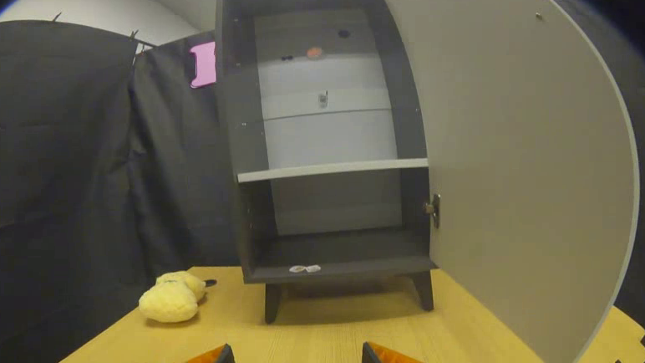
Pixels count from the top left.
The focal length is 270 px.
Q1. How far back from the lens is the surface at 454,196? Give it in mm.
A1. 363

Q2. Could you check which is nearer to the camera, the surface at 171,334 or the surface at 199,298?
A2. surface at 171,334

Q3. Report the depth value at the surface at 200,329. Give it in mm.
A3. 436

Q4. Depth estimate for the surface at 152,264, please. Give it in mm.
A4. 903

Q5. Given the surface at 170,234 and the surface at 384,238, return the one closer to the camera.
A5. surface at 384,238

